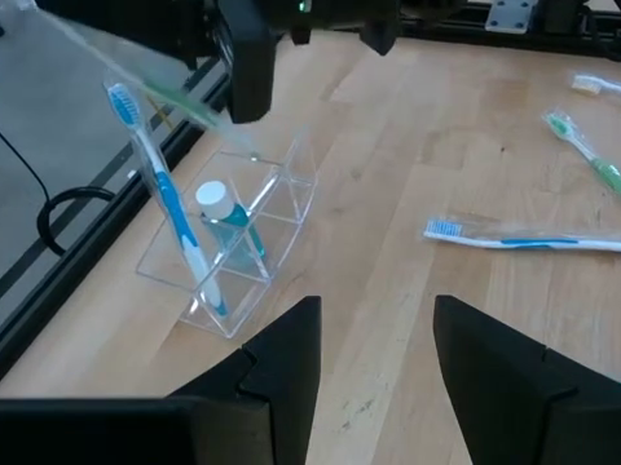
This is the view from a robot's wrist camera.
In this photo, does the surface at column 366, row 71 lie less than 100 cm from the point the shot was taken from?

yes

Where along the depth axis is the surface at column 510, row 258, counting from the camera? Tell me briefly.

The camera is 33.9 cm from the surface at column 510, row 258.

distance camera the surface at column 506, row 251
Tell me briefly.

34.4 cm, roughly.

